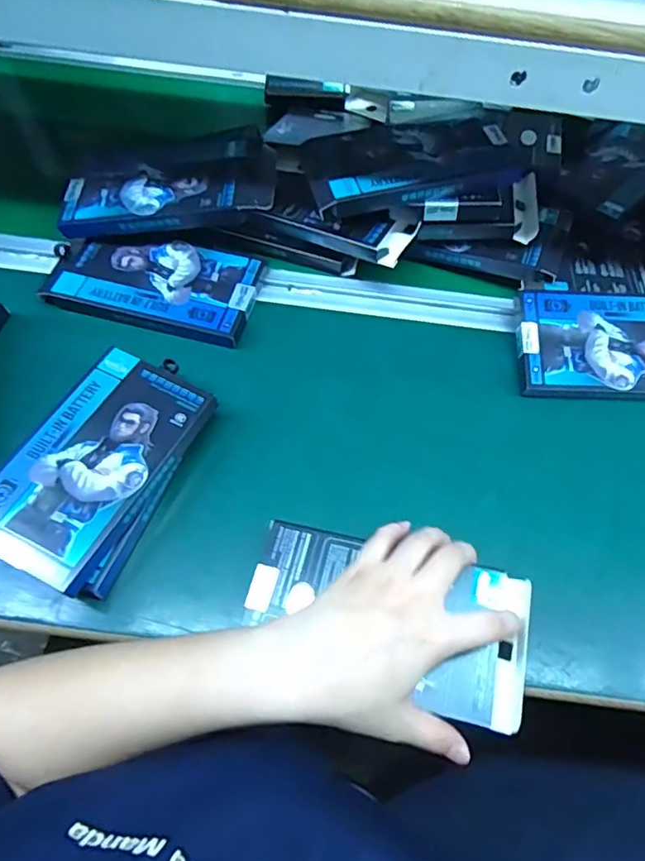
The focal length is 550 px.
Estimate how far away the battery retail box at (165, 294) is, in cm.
49.6
